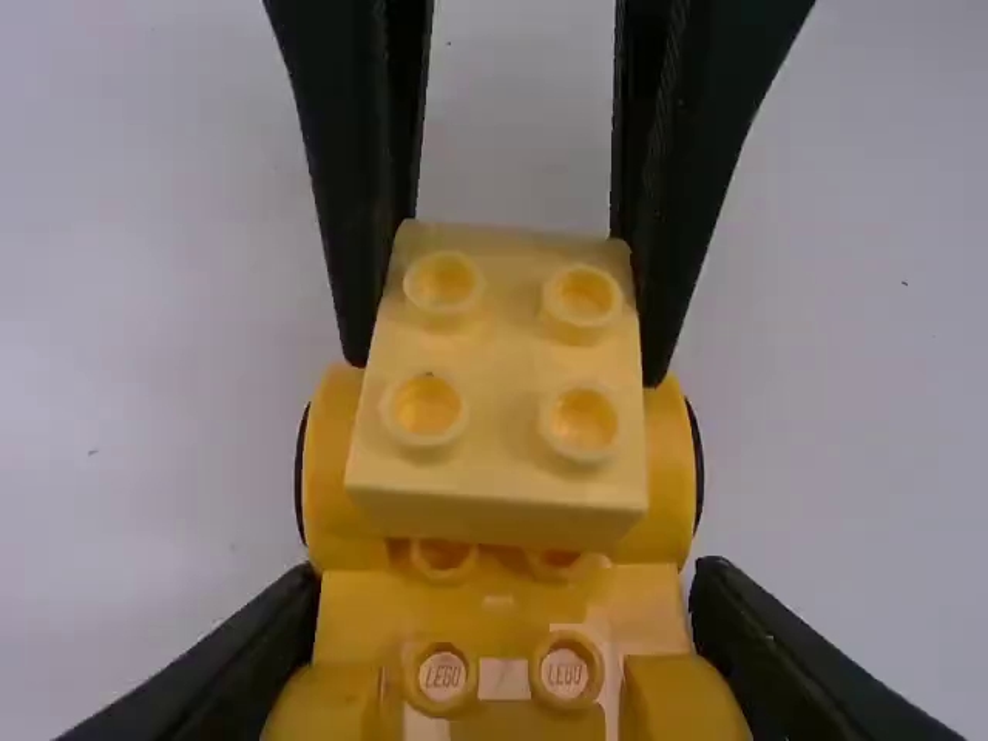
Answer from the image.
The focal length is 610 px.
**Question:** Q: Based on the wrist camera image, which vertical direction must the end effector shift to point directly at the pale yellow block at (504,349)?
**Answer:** Up

